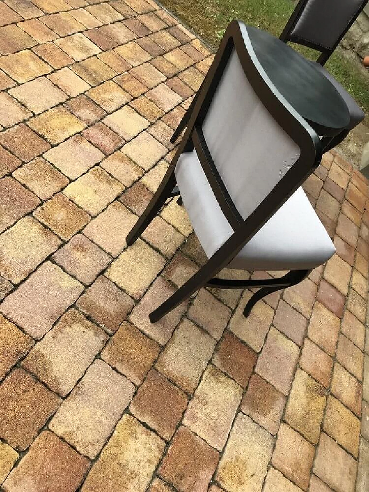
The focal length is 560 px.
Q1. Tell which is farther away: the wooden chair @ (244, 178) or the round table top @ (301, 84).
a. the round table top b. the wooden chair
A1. a.

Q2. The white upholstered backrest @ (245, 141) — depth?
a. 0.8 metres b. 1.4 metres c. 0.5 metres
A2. b.

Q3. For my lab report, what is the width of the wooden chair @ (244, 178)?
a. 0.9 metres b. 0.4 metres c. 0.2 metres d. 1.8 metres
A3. b.

